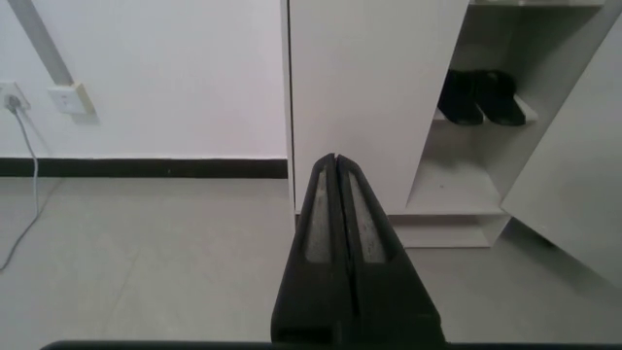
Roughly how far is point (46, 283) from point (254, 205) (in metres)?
0.484

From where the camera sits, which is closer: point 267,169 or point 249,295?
point 249,295

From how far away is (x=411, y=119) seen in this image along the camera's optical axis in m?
0.512

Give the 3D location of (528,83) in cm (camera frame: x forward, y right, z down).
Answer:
(61.3, 42.5, -18.7)

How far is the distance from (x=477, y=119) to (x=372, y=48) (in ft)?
0.848

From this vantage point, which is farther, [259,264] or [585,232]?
[259,264]

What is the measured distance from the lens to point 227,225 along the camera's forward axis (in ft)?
2.644

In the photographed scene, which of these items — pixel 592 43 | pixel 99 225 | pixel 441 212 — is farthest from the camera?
pixel 99 225

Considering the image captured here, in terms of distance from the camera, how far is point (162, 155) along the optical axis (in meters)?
0.880

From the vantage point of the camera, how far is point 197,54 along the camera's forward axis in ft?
2.290

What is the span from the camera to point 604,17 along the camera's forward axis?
1.497 feet

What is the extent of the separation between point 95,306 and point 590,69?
0.978 meters

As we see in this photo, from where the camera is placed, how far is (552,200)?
0.583m

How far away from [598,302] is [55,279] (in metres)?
1.185

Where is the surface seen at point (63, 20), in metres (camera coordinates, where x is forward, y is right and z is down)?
(0.650, -0.502, -0.325)

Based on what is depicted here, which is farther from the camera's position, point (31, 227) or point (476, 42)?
point (31, 227)

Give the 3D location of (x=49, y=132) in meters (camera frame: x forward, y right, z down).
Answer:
(0.832, -0.680, -0.123)

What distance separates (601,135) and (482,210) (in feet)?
0.812

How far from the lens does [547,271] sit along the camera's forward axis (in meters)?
0.732

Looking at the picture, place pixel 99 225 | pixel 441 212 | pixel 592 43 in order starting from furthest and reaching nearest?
pixel 99 225 > pixel 441 212 > pixel 592 43

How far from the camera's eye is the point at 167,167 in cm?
89.9

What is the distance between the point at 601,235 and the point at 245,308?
660mm

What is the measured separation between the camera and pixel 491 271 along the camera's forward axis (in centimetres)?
73.1
